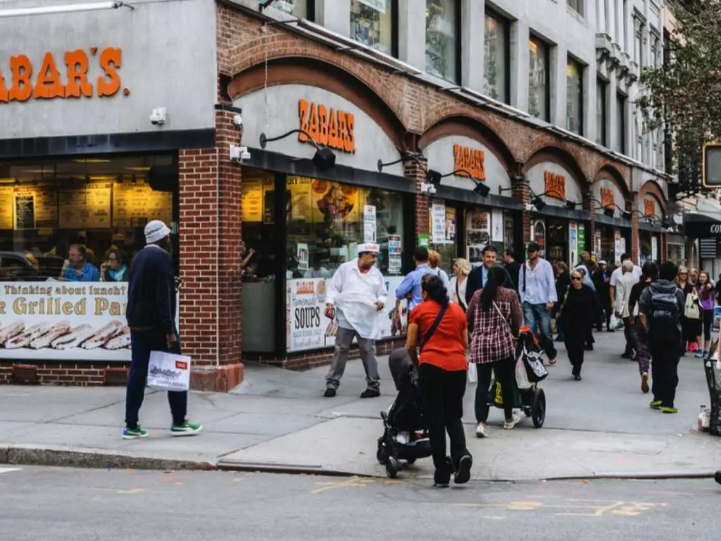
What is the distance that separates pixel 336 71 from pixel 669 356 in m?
6.98

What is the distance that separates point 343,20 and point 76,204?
548 cm

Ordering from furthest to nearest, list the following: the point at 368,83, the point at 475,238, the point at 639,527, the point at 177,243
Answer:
the point at 475,238, the point at 368,83, the point at 177,243, the point at 639,527

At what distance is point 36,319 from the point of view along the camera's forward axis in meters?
14.0

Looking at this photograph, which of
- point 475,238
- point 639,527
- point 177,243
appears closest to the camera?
point 639,527

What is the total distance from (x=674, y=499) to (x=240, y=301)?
7.07 metres

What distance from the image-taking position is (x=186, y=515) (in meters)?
7.22

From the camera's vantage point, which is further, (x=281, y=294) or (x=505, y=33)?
(x=505, y=33)

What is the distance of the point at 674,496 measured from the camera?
8.19m

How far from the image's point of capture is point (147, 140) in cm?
1344

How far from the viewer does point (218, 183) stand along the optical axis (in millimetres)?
13208

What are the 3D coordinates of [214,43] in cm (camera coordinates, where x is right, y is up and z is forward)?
(-181, 282, 1318)

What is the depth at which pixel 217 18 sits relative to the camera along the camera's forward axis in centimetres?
1322

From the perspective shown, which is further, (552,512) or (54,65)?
(54,65)

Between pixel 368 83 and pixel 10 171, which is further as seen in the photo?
pixel 368 83

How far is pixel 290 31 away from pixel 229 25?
1.76 metres

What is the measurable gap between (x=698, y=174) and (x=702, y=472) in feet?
102

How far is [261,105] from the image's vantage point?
14375mm

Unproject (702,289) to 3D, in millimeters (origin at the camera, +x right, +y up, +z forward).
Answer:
(6714, -371, 20902)

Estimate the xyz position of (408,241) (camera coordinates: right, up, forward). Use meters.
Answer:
(0.87, 0.53, 19.32)

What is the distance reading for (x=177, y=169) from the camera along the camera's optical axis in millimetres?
13462

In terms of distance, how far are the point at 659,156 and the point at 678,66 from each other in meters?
17.0

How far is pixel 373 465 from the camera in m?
9.36
